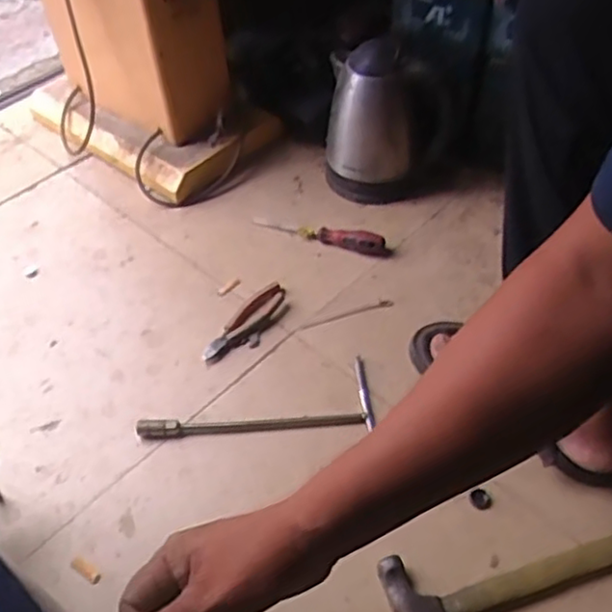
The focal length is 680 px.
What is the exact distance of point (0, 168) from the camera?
4.104ft

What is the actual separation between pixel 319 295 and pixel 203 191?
1.019ft

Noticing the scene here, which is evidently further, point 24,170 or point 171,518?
point 24,170

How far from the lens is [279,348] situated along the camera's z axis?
0.94 meters

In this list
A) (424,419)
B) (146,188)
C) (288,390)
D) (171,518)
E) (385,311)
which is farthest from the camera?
(146,188)

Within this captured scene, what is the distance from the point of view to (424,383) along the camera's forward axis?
0.44 meters

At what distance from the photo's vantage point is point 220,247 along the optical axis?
1.08 meters

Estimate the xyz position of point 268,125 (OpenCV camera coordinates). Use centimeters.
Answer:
(-7.0, -33.5, 125.1)

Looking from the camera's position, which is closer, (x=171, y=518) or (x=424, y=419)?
(x=424, y=419)

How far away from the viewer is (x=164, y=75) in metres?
1.09

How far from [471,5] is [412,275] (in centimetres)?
43.9

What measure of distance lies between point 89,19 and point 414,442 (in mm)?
1092

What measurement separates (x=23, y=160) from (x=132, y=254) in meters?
0.38

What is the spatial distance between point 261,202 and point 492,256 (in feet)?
1.30

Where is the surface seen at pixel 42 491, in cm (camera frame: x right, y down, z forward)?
(-31.5, 22.1, 80.5)

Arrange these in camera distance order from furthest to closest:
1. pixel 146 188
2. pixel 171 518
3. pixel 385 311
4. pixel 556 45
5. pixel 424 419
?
pixel 146 188 > pixel 385 311 > pixel 171 518 > pixel 556 45 > pixel 424 419

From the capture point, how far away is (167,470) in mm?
815

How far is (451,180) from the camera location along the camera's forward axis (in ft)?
3.81

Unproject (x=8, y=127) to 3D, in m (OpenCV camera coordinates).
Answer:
(-0.599, -0.359, 1.349)

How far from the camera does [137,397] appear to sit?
88.8cm

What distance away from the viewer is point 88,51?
4.172ft

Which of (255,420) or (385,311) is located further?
(385,311)

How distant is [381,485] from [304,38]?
3.639 ft
